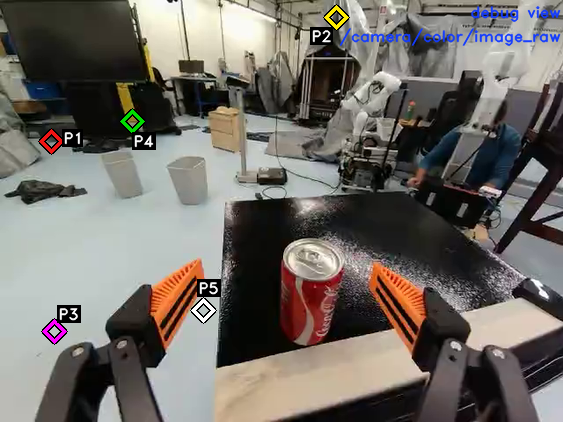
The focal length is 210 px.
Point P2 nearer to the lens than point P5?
Nope
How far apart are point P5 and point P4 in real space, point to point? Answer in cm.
Approx. 477.7 centimetres
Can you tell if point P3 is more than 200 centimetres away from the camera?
Nope
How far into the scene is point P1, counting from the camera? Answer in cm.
Approx. 346.7 centimetres
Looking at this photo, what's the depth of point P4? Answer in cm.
Approx. 418.7 centimetres
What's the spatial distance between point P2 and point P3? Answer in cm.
Approx. 573.6 centimetres
